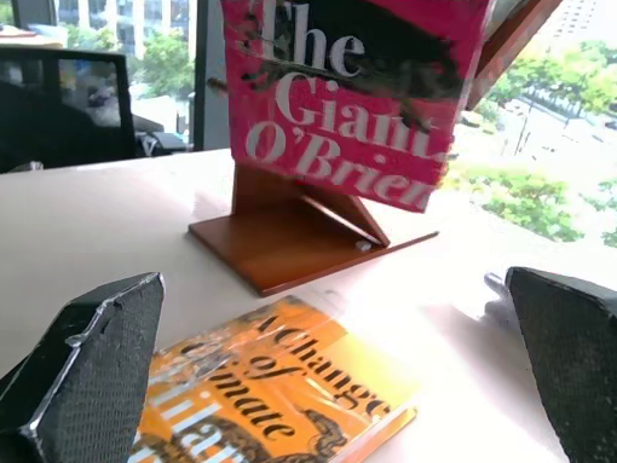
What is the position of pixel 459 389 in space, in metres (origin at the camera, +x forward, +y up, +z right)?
(0.363, -0.119, 0.113)

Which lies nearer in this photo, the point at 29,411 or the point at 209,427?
the point at 29,411

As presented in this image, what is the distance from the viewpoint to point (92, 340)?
6.7cm

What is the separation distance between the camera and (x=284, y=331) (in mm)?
366

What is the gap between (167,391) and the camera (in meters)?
0.300

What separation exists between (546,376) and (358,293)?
37.9 centimetres

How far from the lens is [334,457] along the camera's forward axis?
0.895 feet

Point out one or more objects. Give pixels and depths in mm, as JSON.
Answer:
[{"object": "yellow-orange book", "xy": [272, 428], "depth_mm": 284}]

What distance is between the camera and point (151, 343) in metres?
0.089

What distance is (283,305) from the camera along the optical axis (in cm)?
40.0

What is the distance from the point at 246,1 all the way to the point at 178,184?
454 millimetres

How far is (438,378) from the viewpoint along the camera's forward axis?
0.371 m

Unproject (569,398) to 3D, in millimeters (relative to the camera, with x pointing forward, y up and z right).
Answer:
(81, -28, 44)

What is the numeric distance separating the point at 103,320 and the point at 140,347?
0.050 feet

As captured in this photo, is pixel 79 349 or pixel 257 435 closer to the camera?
pixel 79 349

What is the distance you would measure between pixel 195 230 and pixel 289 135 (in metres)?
0.305

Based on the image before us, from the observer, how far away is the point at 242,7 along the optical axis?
228 mm

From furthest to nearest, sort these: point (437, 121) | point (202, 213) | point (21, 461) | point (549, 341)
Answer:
point (202, 213) → point (437, 121) → point (549, 341) → point (21, 461)
